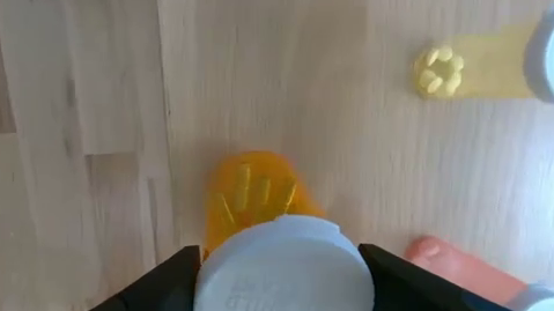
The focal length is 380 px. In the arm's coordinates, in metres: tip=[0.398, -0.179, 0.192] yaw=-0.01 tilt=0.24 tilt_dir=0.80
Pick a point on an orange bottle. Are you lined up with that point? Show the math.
Orange bottle: at (259, 201)
Going straight down, the gripper lands at: (285, 259)
Error right in the image: about -0.005 m
Error up in the image: about 0.014 m
Image right, in the arm's axes = (cos(yaw), sin(yaw)) = (cos(-0.01), sin(-0.01)) = (1.000, -0.010)
Image up, in the arm's axes = (-sin(yaw), cos(yaw)) = (0.010, 1.000)
Move = error right * image right + error up * image up = -0.005 * (1.000, -0.010) + 0.014 * (0.010, 1.000) = (-0.005, 0.014) m
Goal = tip + move = (0.398, -0.179) + (-0.005, 0.014) = (0.393, -0.165) m
Distance to move = sqrt((-0.005)^2 + 0.014^2) = 0.015 m
Lined up (within 0.02 m)? 0.015 < 0.02, so yes
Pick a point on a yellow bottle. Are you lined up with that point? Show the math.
Yellow bottle: at (502, 63)
Going straight down, the gripper lands at: (285, 259)
Error right in the image: about 0.068 m
Error up in the image: about 0.058 m
Image right, in the arm's axes = (cos(yaw), sin(yaw)) = (cos(-0.01), sin(-0.01)) = (1.000, -0.010)
Image up, in the arm's axes = (-sin(yaw), cos(yaw)) = (0.010, 1.000)
Move = error right * image right + error up * image up = 0.068 * (1.000, -0.010) + 0.058 * (0.010, 1.000) = (0.069, 0.057) m
Goal = tip + move = (0.398, -0.179) + (0.069, 0.057) = (0.467, -0.122) m
Distance to move = sqrt(0.069^2 + 0.057^2) = 0.089 m
Lined up (within 0.02 m)? 0.089 >= 0.02, so no
